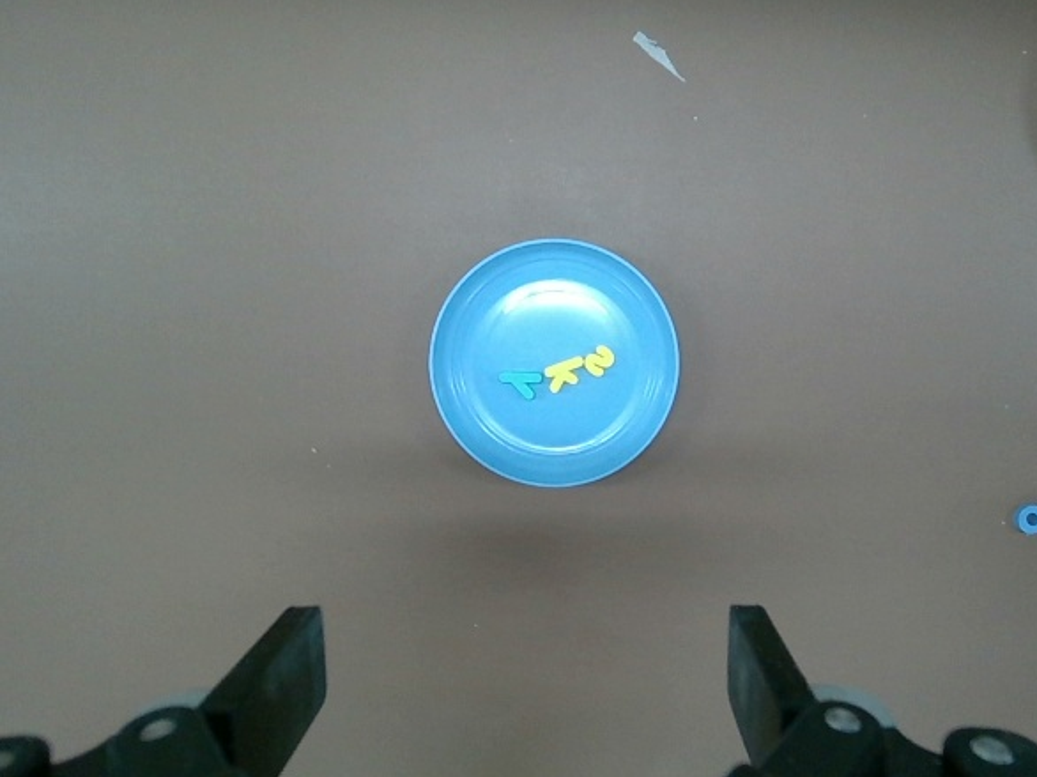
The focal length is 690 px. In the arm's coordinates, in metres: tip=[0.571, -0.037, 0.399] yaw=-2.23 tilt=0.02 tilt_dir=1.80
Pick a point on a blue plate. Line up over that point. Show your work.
Blue plate: at (553, 354)
Spot straight below the gripper: (566, 386)
Offset right in the image ≈ -0.010 m
Offset up in the image ≈ 0.026 m
Image right, in the arm's axes = (cos(yaw), sin(yaw)) = (cos(-2.23), sin(-2.23)) = (-0.612, -0.790)
Image up, in the arm's axes = (-sin(yaw), cos(yaw)) = (0.790, -0.612)
Move = offset right · image right + offset up · image up = -0.010 · (-0.612, -0.790) + 0.026 · (0.790, -0.612) = (0.027, -0.008) m
Goal = tip + move = (0.571, -0.037) + (0.027, -0.008) = (0.598, -0.045) m
Distance to move = √(0.027² + (-0.008)²) = 0.028 m
Lined up to begin with (within 0.02 m)? 0.028 ≥ 0.02, so no
